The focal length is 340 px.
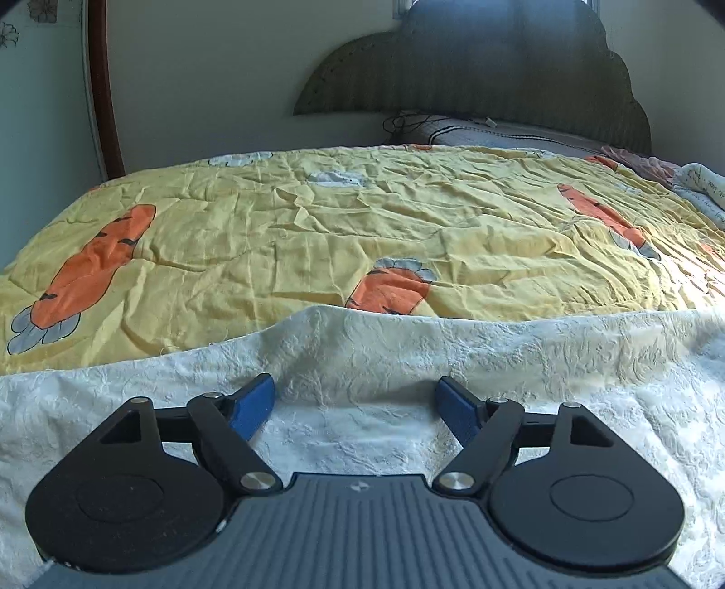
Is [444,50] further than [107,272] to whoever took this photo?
Yes

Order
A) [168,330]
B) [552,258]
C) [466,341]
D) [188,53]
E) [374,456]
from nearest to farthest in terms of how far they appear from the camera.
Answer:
[374,456] → [466,341] → [168,330] → [552,258] → [188,53]

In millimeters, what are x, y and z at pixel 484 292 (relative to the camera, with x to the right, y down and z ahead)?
(88, -8, 222)

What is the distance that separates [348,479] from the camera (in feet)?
0.201

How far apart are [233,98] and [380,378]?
4.204 feet

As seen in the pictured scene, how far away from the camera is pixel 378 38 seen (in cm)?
95.5

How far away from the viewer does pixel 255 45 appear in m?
0.914

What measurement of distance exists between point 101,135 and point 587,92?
2.198 meters

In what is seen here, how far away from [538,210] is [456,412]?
32.4 centimetres

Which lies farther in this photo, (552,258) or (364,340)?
(552,258)

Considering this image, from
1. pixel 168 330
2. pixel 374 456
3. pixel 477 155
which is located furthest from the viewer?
pixel 477 155

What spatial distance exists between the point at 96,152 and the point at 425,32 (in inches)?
52.96

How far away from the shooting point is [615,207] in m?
0.392

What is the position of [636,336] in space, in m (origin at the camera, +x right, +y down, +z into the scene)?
(0.167, 0.019, 0.150)

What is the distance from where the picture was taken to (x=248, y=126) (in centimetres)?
110.9

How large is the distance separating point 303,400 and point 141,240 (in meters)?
0.242

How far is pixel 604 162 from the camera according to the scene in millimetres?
645

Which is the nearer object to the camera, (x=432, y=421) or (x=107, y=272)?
(x=432, y=421)

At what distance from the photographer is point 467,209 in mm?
323

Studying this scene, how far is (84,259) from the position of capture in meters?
0.243

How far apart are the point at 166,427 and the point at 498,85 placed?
154.5 cm

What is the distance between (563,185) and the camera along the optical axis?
44.1 cm

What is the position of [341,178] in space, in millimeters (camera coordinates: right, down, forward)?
(-19, -153, 391)
